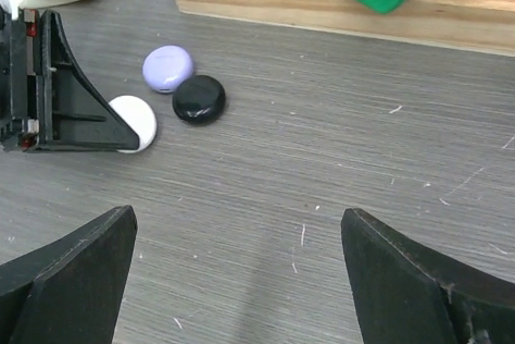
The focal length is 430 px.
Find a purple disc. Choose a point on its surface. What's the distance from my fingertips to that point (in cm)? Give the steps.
Where the fingertips would meet: at (236, 217), depth: about 14.9 cm
Purple disc: at (167, 68), depth: about 39.7 cm
Forward = object depth - fingertip depth = 39.7 - 14.9 = 24.8 cm
Right of the fingertips: about -6.8 cm
Down from the fingertips: about -10.9 cm
Distance = sqrt(forward^2 + right^2 + down^2) = sqrt(24.8^2 + (-6.8)^2 + (-10.9)^2) = 27.9 cm
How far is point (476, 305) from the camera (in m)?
0.07
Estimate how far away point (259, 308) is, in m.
0.31
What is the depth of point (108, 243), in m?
0.12
